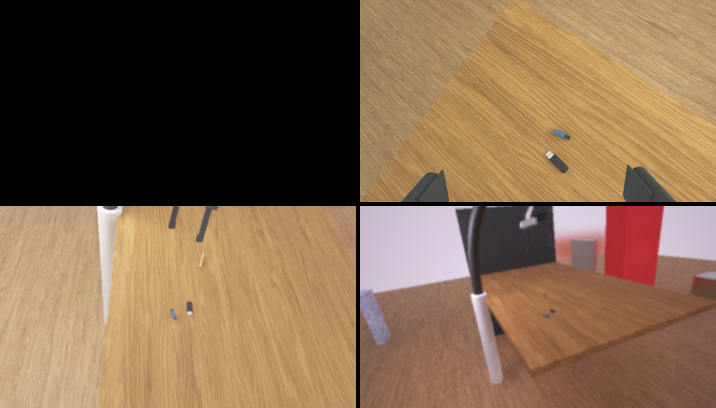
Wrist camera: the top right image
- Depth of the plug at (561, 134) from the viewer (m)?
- 0.347m
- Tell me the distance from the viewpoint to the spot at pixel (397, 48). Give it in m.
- 1.269m
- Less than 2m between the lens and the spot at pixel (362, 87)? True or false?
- True
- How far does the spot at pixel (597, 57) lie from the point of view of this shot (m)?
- 0.363m
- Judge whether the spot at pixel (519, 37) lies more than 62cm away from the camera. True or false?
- False
